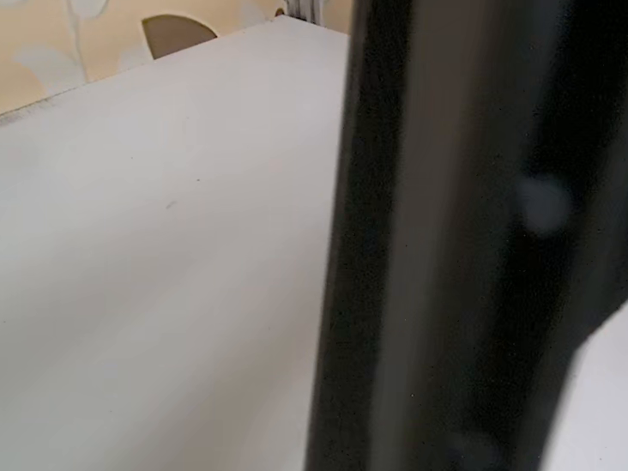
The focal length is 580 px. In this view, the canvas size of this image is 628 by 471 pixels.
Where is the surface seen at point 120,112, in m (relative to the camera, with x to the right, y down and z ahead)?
(-0.163, -0.098, 0.575)

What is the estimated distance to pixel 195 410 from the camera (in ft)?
0.989

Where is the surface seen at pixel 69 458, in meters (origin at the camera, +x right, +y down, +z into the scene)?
(-0.109, 0.098, 0.285)

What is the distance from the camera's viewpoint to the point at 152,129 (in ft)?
1.792

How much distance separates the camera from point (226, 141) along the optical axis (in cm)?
52.5

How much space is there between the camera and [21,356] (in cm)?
34.0

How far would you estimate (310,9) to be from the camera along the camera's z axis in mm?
830

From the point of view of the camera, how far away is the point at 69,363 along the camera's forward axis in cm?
33.4

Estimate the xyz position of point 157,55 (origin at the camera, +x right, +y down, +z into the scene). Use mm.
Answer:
(-161, -181, 706)

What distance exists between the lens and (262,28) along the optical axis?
29.74 inches

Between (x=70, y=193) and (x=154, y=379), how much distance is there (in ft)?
0.659

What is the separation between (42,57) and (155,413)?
0.424 meters

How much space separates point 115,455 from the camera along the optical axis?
0.284 meters

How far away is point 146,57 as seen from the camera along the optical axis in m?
0.696
